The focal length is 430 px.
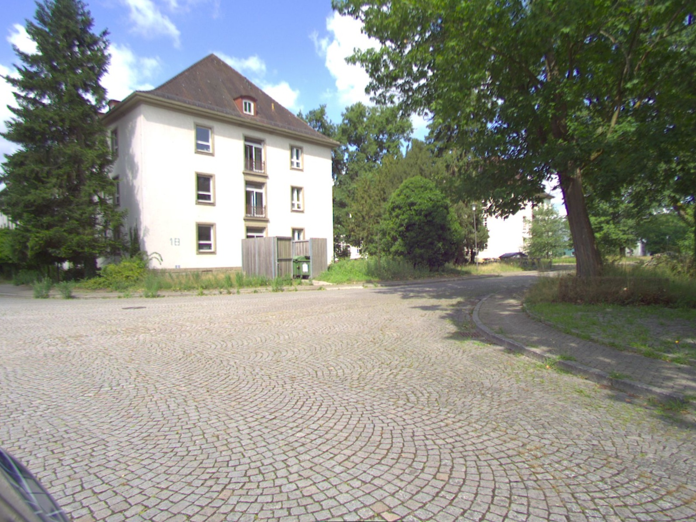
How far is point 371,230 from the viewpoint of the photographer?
4027cm

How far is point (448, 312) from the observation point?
1201cm

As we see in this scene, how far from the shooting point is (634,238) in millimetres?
70585

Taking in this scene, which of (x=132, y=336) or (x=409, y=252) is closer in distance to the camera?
(x=132, y=336)

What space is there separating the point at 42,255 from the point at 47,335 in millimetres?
25058

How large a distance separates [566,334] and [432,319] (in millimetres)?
3581

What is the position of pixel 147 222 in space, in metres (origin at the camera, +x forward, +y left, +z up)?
(28.91, 13.10, 2.47)

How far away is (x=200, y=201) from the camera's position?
104ft

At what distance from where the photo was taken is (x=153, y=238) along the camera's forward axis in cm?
2918

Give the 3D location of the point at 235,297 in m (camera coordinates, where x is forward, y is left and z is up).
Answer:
(18.56, 4.76, -1.51)

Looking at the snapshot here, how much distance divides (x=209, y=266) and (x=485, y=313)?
24.8 meters

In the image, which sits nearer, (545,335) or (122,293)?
(545,335)

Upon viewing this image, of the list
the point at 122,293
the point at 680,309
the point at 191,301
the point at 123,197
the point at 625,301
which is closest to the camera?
the point at 680,309

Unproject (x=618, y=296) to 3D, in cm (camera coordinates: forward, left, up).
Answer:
(1140, -727, -92)

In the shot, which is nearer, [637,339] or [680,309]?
[637,339]

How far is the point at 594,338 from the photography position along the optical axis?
7.36 meters

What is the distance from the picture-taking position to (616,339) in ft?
22.7

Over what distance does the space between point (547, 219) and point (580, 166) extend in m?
57.8

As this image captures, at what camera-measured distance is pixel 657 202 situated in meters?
28.4

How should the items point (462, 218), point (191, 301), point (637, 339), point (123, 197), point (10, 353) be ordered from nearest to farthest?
point (637, 339)
point (10, 353)
point (191, 301)
point (123, 197)
point (462, 218)

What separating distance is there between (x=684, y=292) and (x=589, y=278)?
109 inches

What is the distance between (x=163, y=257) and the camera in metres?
29.6

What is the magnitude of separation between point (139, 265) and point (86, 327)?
1670 centimetres
